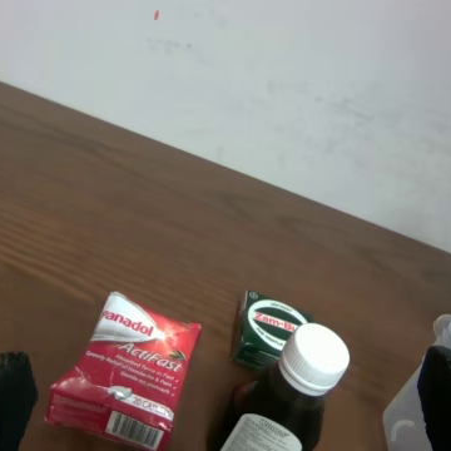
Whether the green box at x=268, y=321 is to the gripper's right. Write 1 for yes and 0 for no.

1

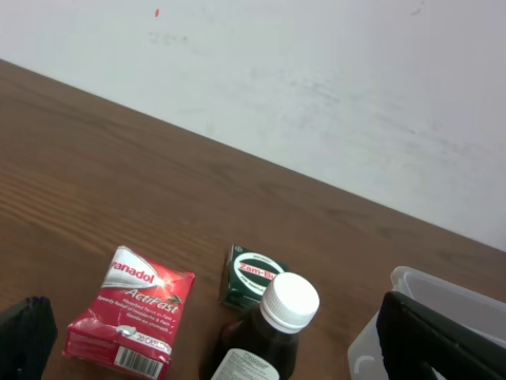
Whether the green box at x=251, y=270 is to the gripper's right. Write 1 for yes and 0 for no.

1

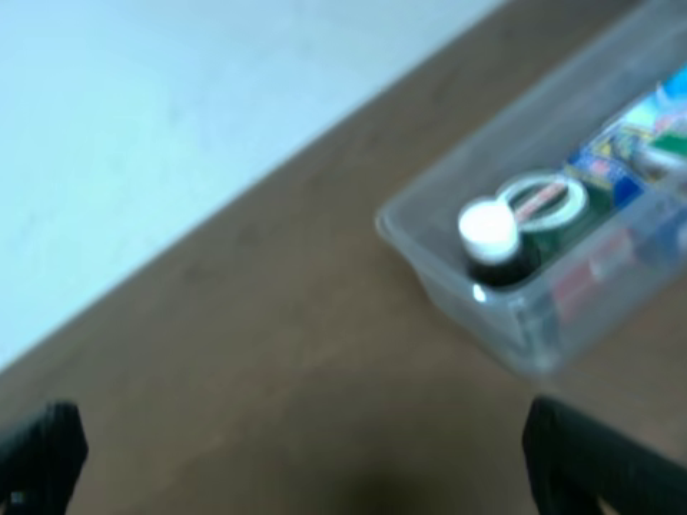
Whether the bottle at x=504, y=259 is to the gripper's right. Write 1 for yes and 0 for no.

1

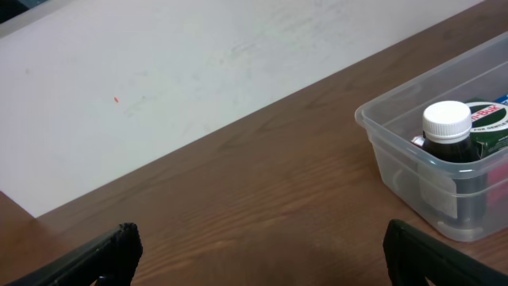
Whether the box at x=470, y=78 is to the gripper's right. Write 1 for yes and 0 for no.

1

